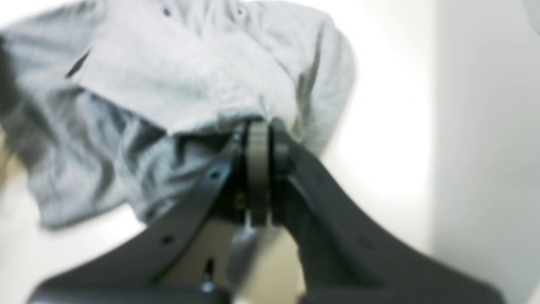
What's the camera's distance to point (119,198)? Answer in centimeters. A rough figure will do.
Looks like 22 centimeters.
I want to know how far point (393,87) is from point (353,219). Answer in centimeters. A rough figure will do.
Best guess: 24 centimeters.
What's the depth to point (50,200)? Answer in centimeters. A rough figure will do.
Somewhere near 22 centimeters.
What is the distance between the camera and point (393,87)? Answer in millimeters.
It's 263 millimeters away.
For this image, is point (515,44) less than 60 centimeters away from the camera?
Yes
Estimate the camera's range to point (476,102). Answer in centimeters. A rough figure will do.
It's roughly 25 centimeters from the lens.
